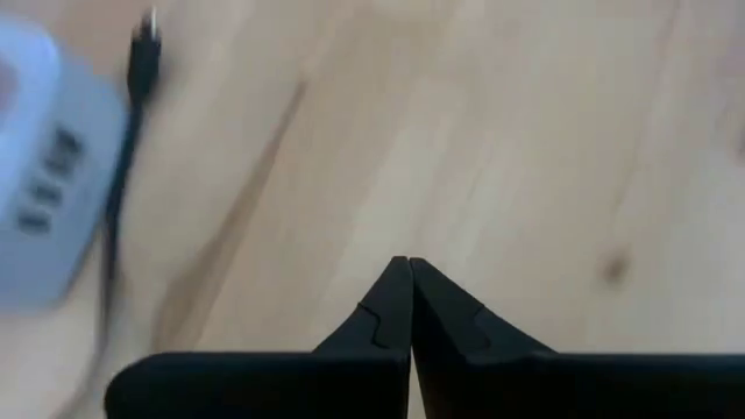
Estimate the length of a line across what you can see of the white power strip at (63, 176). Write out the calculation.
True size: about 8.8 cm
Edges: (63, 50), (63, 296)
Apparent size = 296 - 50 = 246 px
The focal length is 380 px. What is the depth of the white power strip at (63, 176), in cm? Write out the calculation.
Depth = focal length * true size / apparent size = 380 * 8.8 / 246 = 13.6 cm
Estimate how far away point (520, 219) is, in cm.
13.8
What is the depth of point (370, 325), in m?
0.066
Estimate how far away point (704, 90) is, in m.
0.145
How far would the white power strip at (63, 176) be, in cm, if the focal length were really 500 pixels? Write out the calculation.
Depth = focal length * true size / apparent size = 500 * 8.8 / 246 = 17.9 cm
